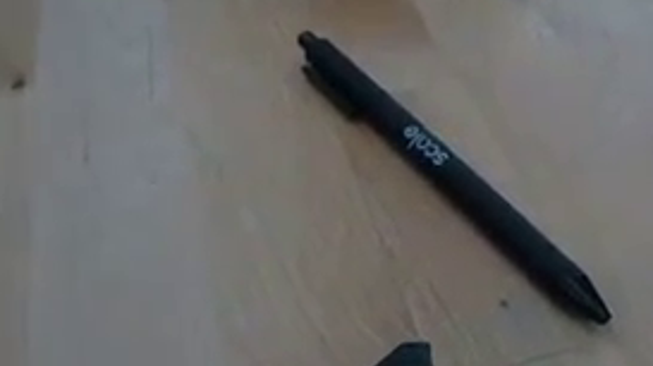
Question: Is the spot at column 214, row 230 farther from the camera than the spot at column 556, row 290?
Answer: Yes.

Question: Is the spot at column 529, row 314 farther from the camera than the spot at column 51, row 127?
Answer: No.

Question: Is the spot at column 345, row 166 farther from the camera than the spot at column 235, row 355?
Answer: Yes.

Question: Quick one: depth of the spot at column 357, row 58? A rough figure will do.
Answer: 0.27 meters.

